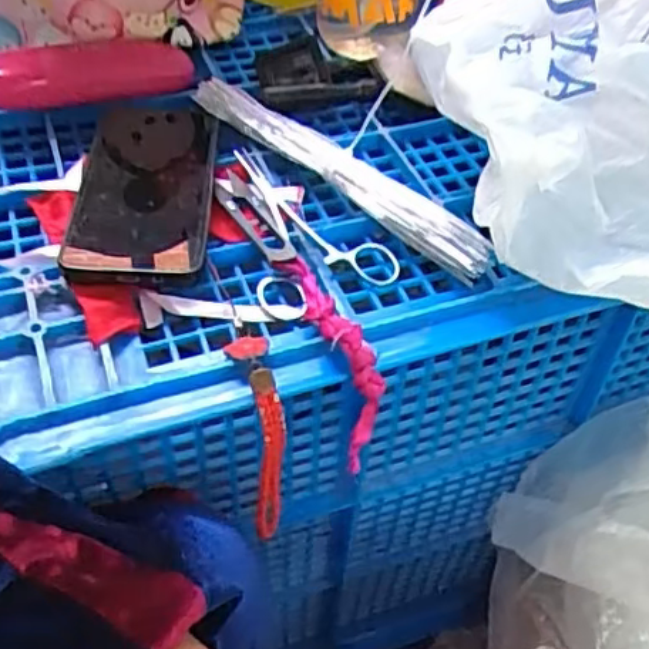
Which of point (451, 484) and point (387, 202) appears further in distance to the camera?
point (451, 484)

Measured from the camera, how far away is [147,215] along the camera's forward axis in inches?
26.94

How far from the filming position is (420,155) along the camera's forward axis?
1.880 feet

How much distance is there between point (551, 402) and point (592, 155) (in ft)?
0.580

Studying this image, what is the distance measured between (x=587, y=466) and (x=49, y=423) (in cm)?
35.2

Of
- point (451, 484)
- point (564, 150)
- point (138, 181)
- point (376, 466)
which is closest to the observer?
point (564, 150)

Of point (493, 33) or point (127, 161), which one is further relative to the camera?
point (127, 161)

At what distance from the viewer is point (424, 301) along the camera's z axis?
0.446 metres

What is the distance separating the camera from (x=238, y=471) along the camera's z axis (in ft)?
1.553

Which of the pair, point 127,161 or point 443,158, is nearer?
point 443,158

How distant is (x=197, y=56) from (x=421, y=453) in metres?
0.334

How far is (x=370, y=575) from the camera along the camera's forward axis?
659 mm

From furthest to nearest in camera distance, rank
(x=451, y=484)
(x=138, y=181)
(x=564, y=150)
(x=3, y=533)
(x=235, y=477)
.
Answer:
(x=138, y=181)
(x=451, y=484)
(x=235, y=477)
(x=564, y=150)
(x=3, y=533)

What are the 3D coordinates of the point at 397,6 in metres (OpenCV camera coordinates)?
(0.058, -0.253, 0.637)

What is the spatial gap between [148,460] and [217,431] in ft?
0.131

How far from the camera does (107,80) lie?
1.752 ft

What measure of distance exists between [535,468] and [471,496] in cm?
7.1

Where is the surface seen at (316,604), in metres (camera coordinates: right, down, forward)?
(-0.007, 0.237, 0.666)

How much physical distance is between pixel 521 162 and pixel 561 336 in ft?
0.403

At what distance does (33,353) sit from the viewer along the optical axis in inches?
16.17

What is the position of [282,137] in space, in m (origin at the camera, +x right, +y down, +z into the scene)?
(-0.028, -0.124, 0.529)

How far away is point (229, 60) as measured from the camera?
62.2 cm

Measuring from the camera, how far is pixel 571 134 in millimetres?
432
